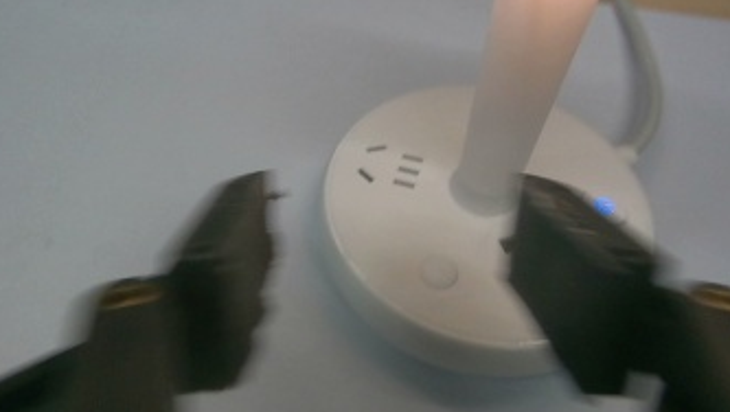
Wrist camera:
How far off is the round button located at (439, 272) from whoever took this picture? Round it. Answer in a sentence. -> Looking through the camera, the round button located at (439, 272) is about 15 cm away.
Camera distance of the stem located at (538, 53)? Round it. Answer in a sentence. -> From where the picture was taken, the stem located at (538, 53) is about 11 cm away.
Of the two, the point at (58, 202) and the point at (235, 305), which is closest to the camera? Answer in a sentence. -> Between the point at (58, 202) and the point at (235, 305), the one that comes first in depth is the point at (235, 305).
